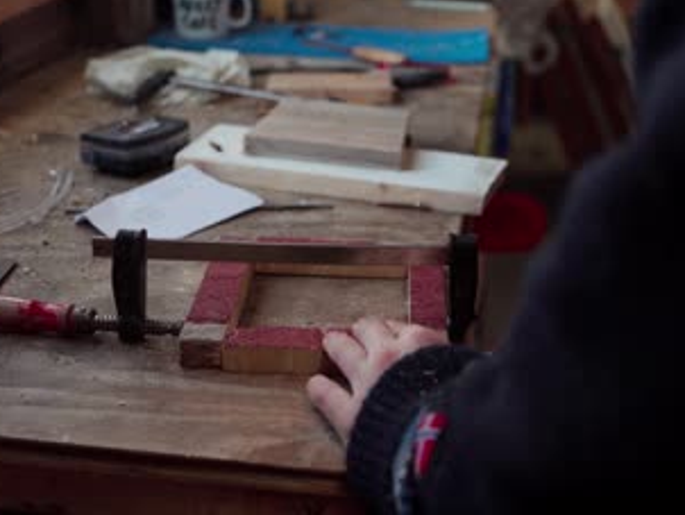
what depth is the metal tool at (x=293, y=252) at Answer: That's 1.33 m.
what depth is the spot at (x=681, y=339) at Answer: That's 0.96 m.
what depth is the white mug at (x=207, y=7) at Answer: That's 2.21 m.
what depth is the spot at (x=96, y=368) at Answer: That's 1.29 m.
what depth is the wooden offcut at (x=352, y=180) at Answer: That's 1.59 m.
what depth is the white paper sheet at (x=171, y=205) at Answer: That's 1.55 m.
